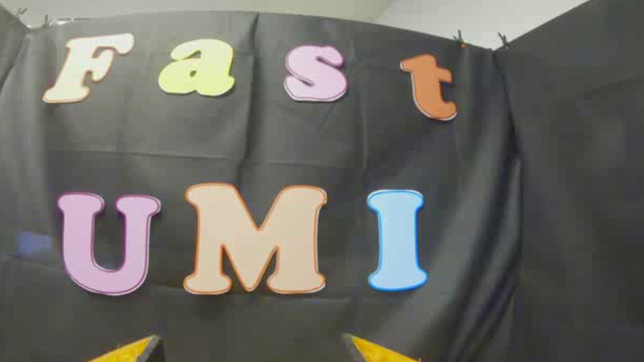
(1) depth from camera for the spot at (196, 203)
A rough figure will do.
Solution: approximately 826 mm
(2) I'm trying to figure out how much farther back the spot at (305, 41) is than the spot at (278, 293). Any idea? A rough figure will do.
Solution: approximately 212 mm
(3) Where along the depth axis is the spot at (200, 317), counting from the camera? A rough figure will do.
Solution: approximately 768 mm
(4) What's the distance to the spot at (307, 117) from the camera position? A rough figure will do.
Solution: approximately 943 mm
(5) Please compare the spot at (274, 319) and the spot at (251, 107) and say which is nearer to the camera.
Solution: the spot at (274, 319)
